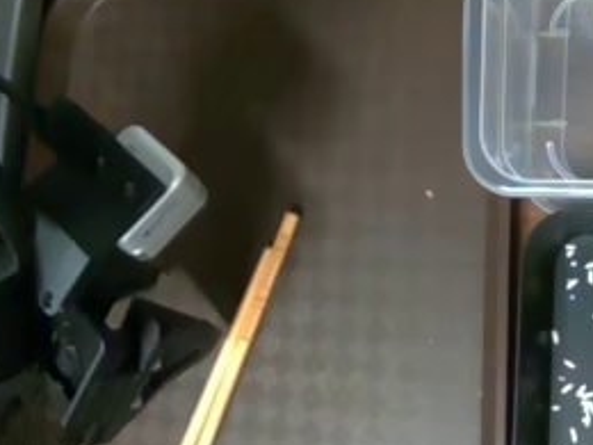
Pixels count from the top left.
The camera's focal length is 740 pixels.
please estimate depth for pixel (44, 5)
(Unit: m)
0.494 m.
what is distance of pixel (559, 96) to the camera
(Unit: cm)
It's 34.3 cm away.
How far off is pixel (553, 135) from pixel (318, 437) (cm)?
My estimate is 19.3 cm.
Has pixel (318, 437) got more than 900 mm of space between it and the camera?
nope
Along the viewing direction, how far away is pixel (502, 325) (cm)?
Looks like 34.5 cm.
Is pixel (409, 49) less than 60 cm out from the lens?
yep
